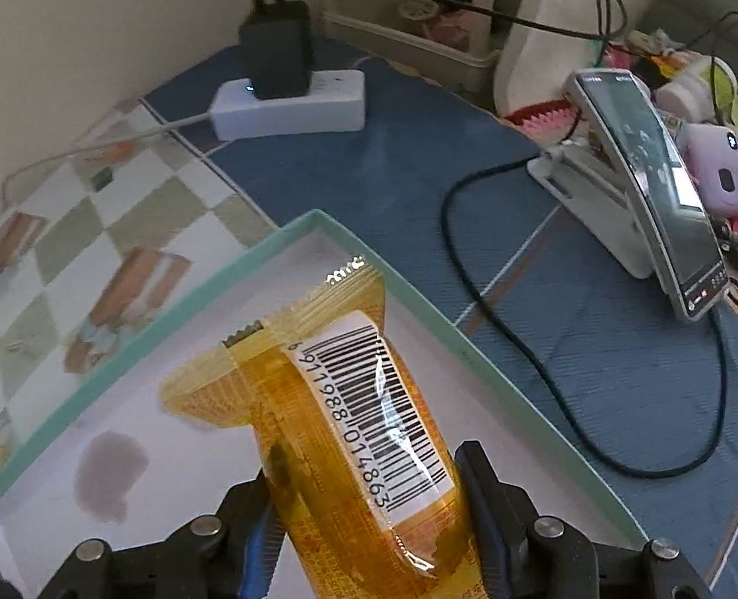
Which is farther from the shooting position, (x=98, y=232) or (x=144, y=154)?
(x=144, y=154)

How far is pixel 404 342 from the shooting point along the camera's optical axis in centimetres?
19.8

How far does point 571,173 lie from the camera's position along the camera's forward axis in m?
0.25

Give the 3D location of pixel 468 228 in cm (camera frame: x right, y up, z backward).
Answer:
(5.9, 4.3, -23.6)

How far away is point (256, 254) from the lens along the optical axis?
7.79 inches

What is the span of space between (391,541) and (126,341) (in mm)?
202

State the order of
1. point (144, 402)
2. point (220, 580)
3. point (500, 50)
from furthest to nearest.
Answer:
point (500, 50)
point (144, 402)
point (220, 580)

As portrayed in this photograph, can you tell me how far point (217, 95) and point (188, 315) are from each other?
0.641 ft

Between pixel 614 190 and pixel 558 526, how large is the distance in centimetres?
23.3

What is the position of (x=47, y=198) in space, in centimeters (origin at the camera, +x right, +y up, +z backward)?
(-29.1, 10.2, -27.8)

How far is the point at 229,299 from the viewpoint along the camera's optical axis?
0.669ft

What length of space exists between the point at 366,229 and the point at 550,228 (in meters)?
0.12

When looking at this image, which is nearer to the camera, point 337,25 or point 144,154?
point 144,154

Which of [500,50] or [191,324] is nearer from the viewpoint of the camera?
[191,324]

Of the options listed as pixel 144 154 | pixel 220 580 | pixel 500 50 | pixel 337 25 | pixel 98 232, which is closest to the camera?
pixel 220 580

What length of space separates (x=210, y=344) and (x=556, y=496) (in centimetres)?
18.9

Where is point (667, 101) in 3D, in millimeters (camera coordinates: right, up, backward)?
(289, 205, -285)

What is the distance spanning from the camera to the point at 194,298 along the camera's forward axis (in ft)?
0.61

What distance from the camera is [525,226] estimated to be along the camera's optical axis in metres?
0.24

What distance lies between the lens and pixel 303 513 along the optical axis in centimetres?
8.2

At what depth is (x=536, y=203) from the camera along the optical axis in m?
0.25

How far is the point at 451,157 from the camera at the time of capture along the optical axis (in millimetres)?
267

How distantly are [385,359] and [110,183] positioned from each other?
1.011 ft
